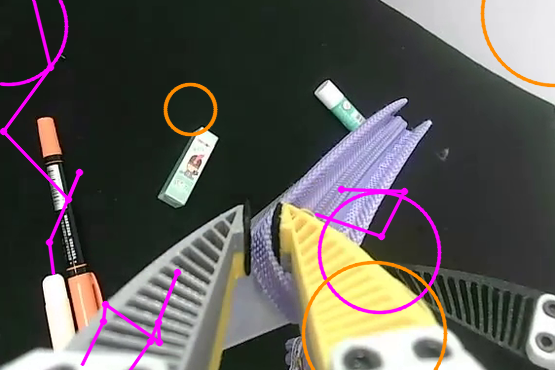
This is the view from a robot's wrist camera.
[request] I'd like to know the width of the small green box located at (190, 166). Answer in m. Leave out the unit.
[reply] 0.020
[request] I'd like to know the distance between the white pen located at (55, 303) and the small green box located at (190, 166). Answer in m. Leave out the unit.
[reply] 0.123
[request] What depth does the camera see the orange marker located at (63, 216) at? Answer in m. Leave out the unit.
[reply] 0.280
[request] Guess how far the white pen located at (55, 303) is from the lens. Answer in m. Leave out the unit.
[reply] 0.260
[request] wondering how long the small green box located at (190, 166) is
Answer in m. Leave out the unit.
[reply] 0.067
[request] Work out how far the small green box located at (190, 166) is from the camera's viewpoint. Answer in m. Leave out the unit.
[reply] 0.335
